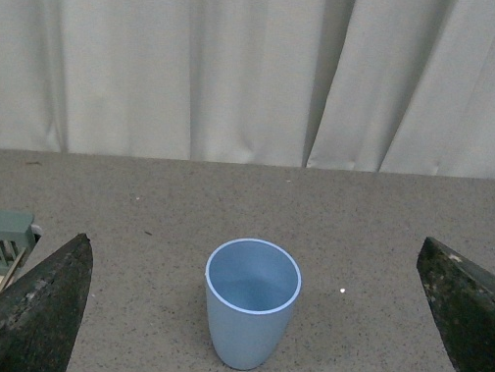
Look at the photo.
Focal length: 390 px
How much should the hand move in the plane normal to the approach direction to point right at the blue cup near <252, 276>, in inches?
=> It's 1.0 in to the right and 8.1 in down.
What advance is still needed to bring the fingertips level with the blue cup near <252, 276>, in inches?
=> About 7.9 in, forward only.
